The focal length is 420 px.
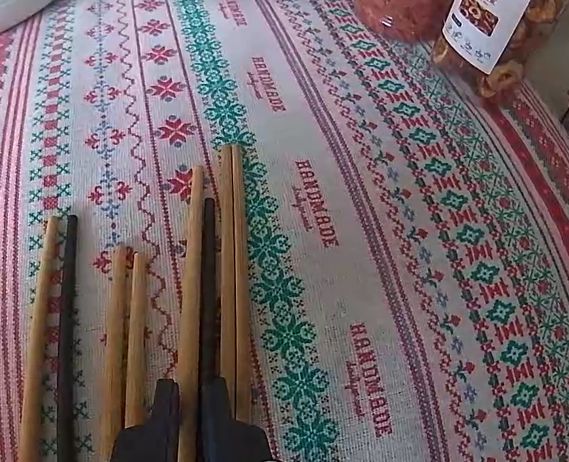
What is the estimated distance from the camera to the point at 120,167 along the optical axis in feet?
0.544

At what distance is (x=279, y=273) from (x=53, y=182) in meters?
0.102

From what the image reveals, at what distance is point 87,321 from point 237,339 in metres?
0.054

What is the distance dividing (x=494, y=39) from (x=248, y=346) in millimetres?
197

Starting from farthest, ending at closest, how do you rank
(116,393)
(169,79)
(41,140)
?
(169,79)
(41,140)
(116,393)

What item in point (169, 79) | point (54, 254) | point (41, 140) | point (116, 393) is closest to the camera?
point (116, 393)

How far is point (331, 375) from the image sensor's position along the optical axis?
13.6 cm

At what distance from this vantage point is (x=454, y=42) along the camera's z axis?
8.19 inches

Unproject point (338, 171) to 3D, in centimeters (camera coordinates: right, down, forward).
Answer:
(2.4, -2.6, 18.0)

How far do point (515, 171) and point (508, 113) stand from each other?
5.1cm

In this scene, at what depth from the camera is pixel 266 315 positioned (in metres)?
0.144

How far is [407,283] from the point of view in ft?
0.522

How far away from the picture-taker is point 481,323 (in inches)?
6.14

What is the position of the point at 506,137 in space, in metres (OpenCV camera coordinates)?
(0.132, -0.057, 0.216)

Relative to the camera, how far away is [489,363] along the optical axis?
0.148 meters

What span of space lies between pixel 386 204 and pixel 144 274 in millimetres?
104

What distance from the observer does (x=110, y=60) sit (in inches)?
7.86

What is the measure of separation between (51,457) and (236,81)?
0.604 ft

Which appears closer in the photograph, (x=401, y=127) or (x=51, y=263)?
(x=51, y=263)

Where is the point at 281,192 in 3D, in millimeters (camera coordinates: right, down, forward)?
(-1, -16, 170)

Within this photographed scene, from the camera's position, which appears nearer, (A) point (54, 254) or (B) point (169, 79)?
(A) point (54, 254)

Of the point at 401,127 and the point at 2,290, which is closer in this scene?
the point at 2,290

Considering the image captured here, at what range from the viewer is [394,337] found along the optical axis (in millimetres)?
147
